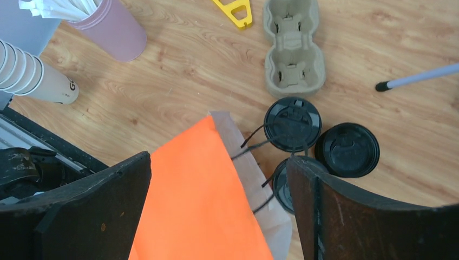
- the pink tumbler horizontal offset from tool tip (meters; use signs: + is right): -0.228
- gap fingertips the black lid near (292, 117) (meters): 0.244
- sideways offset of the orange paper bag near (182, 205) from fingertips (meters; positive means right): -0.061
- depth reading for the orange paper bag (meters): 0.348
